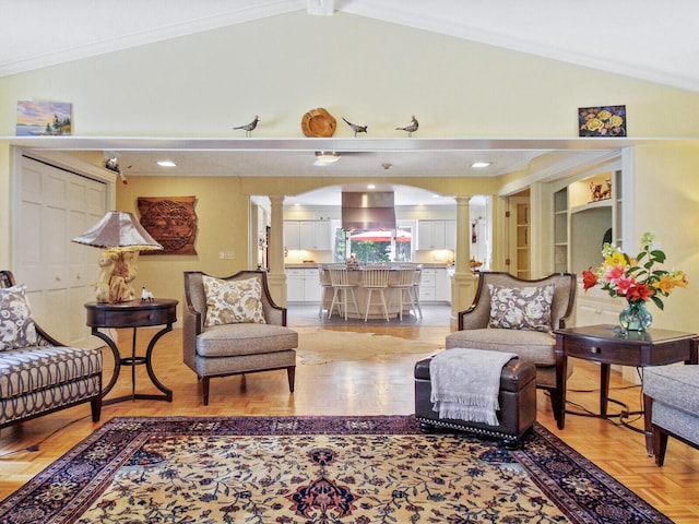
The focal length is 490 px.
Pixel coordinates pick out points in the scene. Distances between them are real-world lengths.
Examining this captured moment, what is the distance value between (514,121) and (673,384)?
90.5 inches

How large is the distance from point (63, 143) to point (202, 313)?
5.68 feet

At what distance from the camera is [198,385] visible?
13.0ft

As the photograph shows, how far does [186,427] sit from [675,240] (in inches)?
157

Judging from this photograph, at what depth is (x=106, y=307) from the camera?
129 inches

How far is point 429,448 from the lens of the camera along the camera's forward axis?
103 inches

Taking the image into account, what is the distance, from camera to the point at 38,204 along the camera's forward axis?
4445 mm

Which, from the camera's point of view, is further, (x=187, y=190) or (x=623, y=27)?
(x=187, y=190)

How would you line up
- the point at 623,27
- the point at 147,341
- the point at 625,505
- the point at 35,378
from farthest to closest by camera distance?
the point at 147,341 → the point at 623,27 → the point at 35,378 → the point at 625,505

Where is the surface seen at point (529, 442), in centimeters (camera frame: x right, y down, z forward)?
(99, 99, 270)

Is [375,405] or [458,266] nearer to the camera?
[375,405]

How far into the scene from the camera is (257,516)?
1912 mm

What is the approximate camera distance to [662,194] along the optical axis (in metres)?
4.04

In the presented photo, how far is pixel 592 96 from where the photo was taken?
12.5 feet

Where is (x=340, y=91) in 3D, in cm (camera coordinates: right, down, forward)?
(-7, -133, 383)

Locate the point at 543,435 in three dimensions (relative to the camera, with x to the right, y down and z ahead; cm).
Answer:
(111, 99, 282)

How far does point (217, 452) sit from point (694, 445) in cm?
225

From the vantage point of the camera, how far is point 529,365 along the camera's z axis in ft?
9.18

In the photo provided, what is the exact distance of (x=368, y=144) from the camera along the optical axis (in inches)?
152

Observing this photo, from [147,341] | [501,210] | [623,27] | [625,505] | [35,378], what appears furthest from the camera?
[501,210]

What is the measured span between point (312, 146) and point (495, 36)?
163 centimetres

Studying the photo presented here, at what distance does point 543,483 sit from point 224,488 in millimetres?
1416

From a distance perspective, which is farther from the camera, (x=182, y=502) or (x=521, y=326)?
(x=521, y=326)
